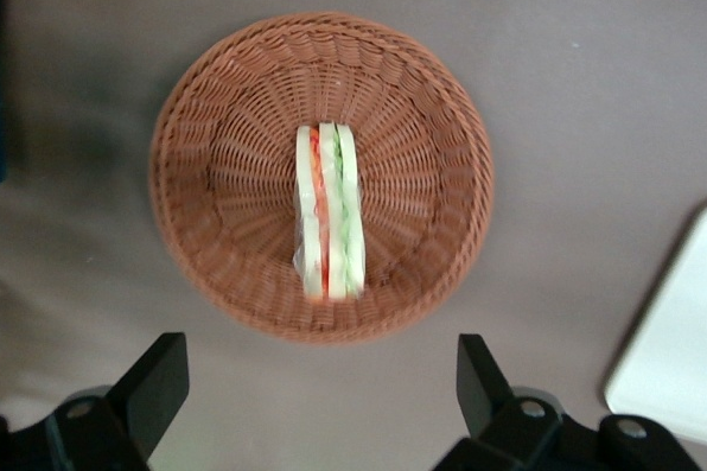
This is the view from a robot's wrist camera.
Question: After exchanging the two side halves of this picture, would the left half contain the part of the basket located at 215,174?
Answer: no

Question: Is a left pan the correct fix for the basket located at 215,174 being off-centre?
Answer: yes

